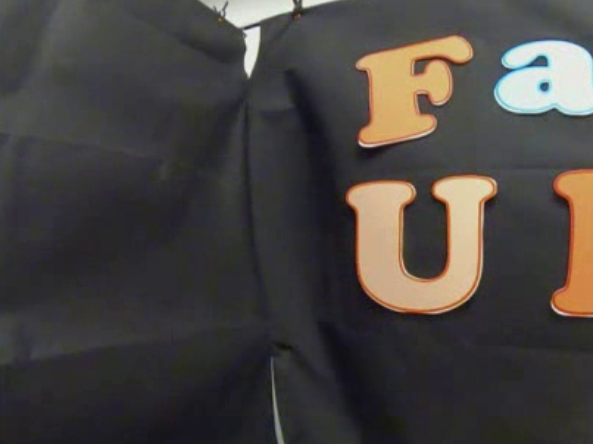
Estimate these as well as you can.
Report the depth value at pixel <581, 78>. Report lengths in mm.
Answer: Around 847 millimeters.
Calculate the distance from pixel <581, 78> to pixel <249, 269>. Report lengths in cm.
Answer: The distance is about 90.5 centimeters.
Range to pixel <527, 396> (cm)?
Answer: 75.8 centimeters from the camera.
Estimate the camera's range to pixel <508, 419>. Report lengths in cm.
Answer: Roughly 77.2 centimeters from the viewpoint.
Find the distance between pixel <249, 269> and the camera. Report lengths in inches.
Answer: 44.9 inches, roughly.
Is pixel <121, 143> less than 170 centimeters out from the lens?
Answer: Yes
